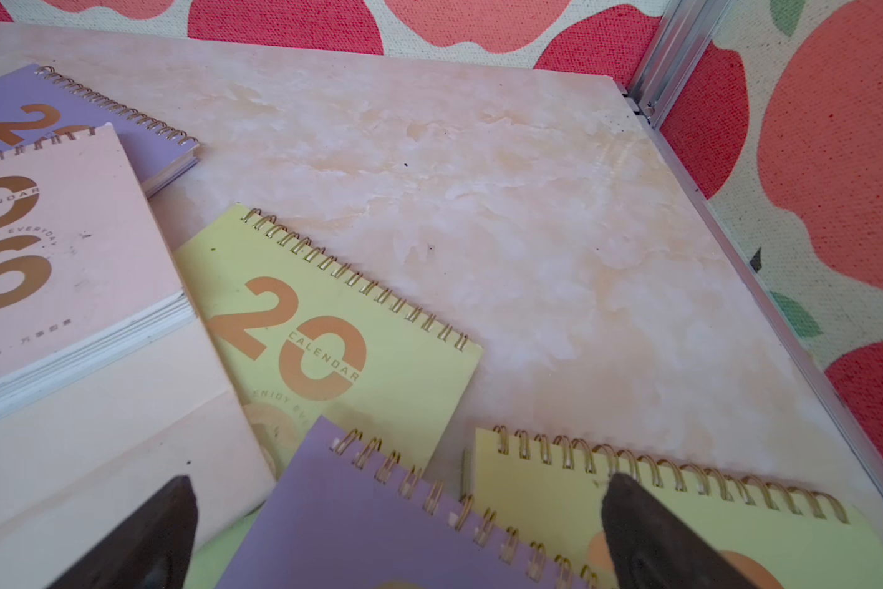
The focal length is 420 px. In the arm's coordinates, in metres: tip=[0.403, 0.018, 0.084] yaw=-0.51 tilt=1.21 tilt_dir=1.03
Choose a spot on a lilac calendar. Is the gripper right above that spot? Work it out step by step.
Lilac calendar: pixel (365, 561)
Spot straight below the gripper: (382, 549)
Offset right in the picture ≈ -0.005 m
Offset up in the picture ≈ -0.004 m
Picture right, in the arm's axes = (cos(yaw), sin(yaw)) = (cos(-0.51), sin(-0.51)) = (0.873, -0.488)
Picture up, in the arm's axes = (-sin(yaw), cos(yaw)) = (0.488, 0.873)
Move = offset right × picture right + offset up × picture up = -0.005 × (0.873, -0.488) + (-0.004) × (0.488, 0.873) = (-0.006, -0.001) m
Target = tip + move = (0.403, 0.018) + (-0.006, -0.001) = (0.397, 0.017) m
Distance to move = √((-0.006)² + (-0.001)²) = 0.006 m
Lined up (within 0.02 m)? 0.006 < 0.02, so yes
